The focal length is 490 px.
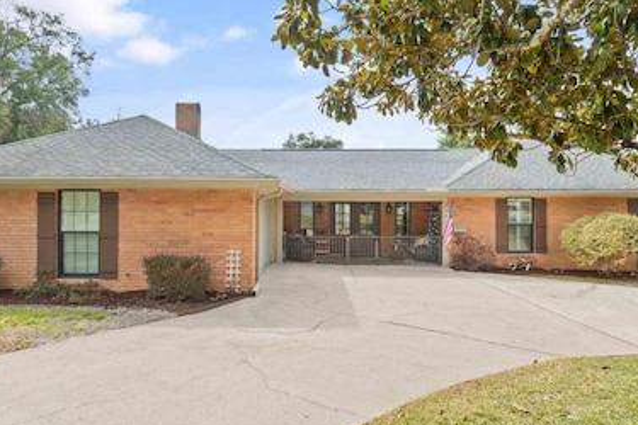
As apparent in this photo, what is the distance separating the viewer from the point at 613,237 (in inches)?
553

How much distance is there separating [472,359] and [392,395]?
6.01 feet

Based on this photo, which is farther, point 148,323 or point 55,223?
point 55,223

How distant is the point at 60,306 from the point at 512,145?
8.52 m

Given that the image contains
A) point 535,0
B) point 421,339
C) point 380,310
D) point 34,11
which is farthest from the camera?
point 34,11

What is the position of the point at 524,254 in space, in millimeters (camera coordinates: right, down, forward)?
(6747, 1350, 16115)

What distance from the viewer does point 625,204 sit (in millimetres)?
15661

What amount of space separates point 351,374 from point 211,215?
231 inches

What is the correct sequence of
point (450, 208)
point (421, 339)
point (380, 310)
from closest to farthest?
point (421, 339), point (380, 310), point (450, 208)

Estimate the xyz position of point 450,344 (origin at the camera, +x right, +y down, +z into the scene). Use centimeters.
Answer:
(192, 193, 724)

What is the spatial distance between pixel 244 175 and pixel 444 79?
5.62m

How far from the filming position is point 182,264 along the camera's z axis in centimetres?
991

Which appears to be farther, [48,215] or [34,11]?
[34,11]

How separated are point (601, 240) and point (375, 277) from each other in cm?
664

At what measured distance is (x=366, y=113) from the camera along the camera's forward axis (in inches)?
236

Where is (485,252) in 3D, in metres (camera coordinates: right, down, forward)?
(5.44, 1.29, 16.04)

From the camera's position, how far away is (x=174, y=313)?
29.1 feet

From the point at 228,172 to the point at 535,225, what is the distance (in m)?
10.8

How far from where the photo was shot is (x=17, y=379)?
5.44m

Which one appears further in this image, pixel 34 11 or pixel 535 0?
pixel 34 11

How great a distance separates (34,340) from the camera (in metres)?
6.95

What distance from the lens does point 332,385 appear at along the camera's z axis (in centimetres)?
543

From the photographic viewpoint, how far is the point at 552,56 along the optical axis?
13.1 ft
